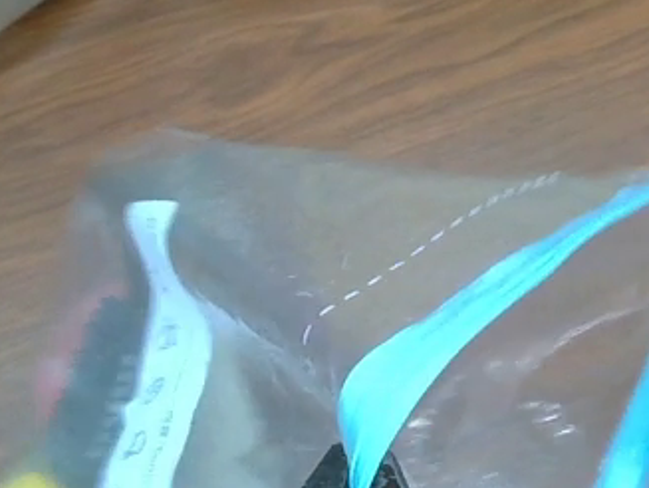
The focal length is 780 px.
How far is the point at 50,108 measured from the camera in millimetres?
415

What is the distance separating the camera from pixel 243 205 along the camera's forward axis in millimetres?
405

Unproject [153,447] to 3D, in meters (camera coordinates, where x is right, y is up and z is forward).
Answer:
(-0.081, -0.097, 0.370)

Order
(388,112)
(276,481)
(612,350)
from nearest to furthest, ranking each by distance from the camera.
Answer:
(276,481) < (612,350) < (388,112)

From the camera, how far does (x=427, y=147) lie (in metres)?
0.41

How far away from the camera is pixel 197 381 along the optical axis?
14.87 inches

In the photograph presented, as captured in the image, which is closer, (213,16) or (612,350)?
(612,350)

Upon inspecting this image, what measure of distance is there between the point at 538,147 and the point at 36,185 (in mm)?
258

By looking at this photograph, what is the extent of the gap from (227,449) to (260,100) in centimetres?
17.9

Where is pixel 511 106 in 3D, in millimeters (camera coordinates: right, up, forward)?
(101, 74, 419)

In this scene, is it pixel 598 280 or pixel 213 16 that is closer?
pixel 598 280

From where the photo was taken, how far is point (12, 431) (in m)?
0.38

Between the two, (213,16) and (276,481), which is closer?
(276,481)

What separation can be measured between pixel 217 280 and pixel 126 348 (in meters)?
0.06

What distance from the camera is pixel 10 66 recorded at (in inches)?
16.53

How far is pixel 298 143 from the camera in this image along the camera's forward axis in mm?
413

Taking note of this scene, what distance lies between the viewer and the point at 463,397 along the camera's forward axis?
1.254 feet

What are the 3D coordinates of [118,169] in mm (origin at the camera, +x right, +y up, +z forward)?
(-103, 36, 408)

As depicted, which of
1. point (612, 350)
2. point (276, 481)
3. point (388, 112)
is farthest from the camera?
point (388, 112)

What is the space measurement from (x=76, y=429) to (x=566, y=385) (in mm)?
244

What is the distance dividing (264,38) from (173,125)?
2.63 inches

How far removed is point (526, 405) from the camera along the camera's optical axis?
38.2 cm

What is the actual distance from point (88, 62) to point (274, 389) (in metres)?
0.19
